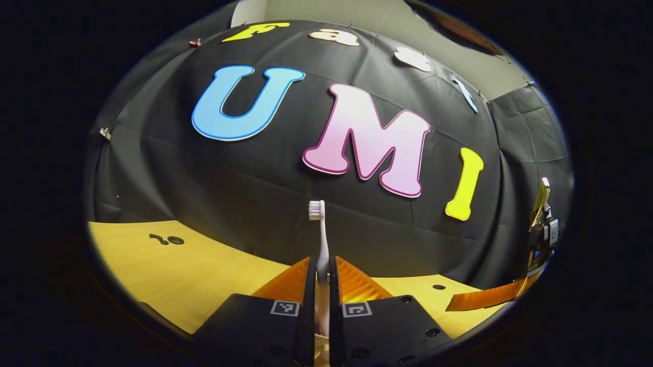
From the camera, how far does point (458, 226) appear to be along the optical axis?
454 millimetres

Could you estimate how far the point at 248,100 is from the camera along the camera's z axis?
350mm

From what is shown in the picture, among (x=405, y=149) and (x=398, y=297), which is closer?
(x=398, y=297)

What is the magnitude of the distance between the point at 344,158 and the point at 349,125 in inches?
4.13

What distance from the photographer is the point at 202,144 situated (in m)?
0.35

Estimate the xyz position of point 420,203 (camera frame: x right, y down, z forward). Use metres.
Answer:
(0.282, 0.054, 0.431)

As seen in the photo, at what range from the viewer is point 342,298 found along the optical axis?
7.3cm

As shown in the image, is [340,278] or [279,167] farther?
[279,167]

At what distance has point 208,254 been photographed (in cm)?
30.5

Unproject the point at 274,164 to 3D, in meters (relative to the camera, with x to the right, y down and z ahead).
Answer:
(-0.127, -0.064, 0.386)

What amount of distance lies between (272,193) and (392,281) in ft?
1.58

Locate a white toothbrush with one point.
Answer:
(317, 210)

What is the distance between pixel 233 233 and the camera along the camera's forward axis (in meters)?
0.40

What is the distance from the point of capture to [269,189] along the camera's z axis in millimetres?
392

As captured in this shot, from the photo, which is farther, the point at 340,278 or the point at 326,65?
the point at 326,65

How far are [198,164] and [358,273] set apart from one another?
1.588 feet

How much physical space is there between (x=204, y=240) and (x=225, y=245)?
72 millimetres

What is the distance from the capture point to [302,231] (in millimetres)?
414

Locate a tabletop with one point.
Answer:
(169, 239)
